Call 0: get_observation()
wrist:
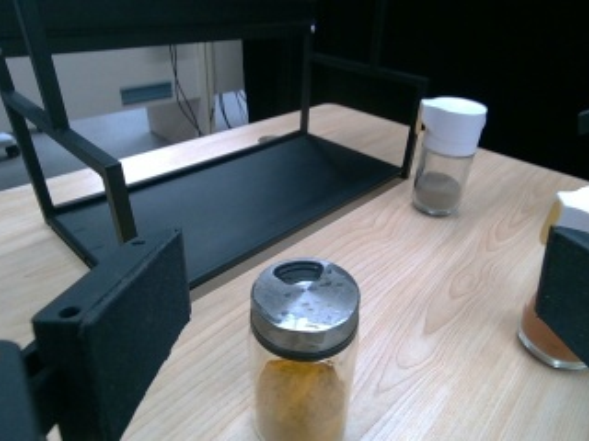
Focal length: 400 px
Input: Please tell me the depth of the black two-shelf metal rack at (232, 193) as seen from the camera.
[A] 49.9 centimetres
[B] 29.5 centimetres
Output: A
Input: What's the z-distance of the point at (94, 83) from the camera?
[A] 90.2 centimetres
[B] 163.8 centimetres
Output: B
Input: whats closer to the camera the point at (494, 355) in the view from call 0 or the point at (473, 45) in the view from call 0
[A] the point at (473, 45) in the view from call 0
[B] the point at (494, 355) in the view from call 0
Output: B
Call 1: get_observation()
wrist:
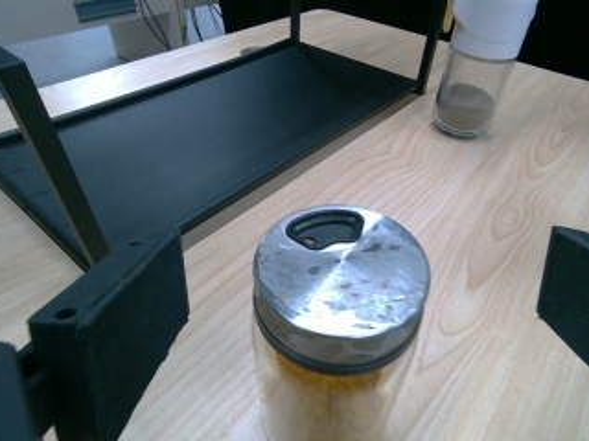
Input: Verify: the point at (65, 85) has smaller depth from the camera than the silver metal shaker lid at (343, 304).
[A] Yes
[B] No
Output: B
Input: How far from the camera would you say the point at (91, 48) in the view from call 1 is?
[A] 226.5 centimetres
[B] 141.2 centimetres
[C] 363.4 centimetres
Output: A
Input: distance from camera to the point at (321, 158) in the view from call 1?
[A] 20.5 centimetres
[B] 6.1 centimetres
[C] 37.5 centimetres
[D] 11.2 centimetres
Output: C
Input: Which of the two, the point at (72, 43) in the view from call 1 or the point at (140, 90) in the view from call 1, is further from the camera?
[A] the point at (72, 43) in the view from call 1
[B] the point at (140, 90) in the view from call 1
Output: A
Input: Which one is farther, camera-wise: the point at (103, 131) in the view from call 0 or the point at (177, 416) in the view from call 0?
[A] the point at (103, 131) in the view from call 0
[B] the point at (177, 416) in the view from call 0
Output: A
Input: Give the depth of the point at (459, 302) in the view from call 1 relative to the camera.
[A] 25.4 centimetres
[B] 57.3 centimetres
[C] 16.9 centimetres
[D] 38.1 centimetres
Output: A
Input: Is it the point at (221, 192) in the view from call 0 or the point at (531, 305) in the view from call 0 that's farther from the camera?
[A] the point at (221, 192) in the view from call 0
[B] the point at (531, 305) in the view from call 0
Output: A
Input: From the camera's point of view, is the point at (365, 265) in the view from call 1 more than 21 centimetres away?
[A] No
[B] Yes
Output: A
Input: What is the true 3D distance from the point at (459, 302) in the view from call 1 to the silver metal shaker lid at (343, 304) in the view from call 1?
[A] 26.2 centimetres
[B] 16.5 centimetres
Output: B
